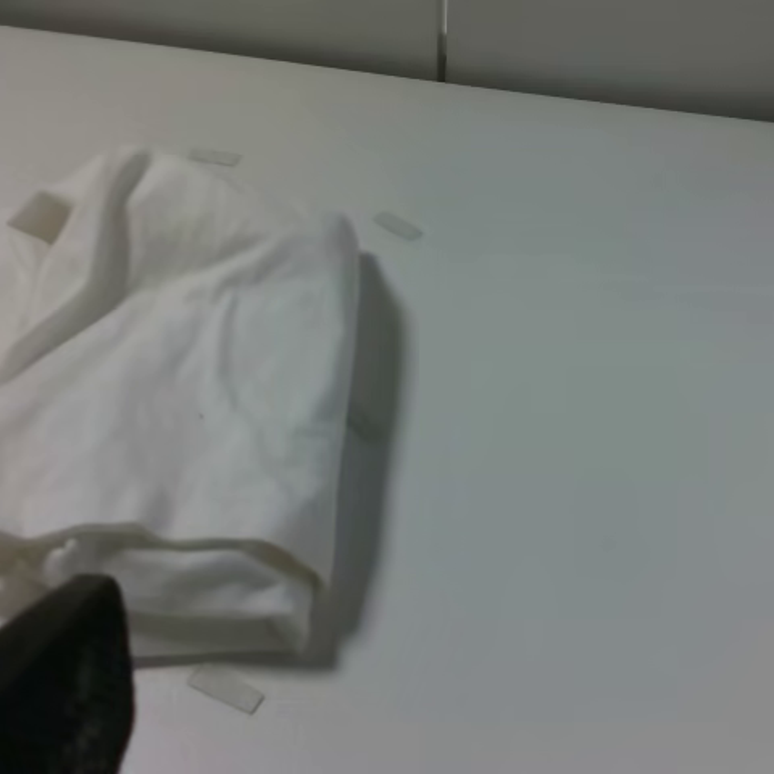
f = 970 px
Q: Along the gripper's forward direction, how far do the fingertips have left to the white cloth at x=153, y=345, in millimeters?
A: 276
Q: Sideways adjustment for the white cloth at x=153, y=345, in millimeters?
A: left by 131
